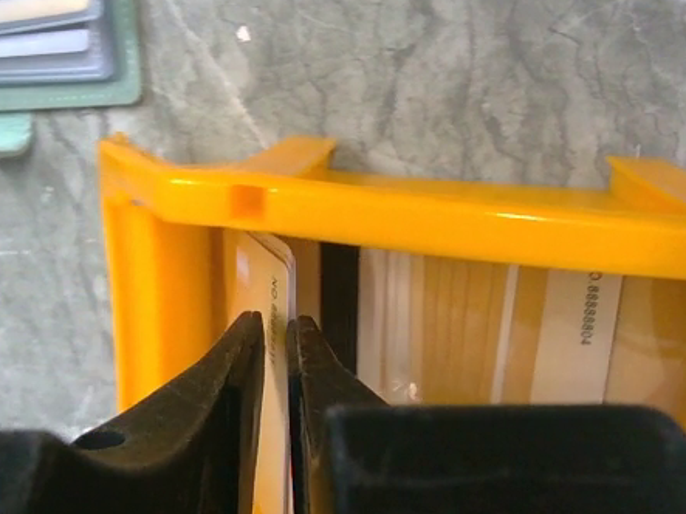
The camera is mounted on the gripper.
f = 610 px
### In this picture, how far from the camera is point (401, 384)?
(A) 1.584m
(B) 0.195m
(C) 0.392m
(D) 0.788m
B

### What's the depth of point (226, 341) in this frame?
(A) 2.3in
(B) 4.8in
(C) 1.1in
B

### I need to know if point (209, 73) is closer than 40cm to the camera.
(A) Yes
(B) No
A

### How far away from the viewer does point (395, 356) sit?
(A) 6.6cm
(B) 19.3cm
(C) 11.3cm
B

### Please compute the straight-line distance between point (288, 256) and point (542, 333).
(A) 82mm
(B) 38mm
A

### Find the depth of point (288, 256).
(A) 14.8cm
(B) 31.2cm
A

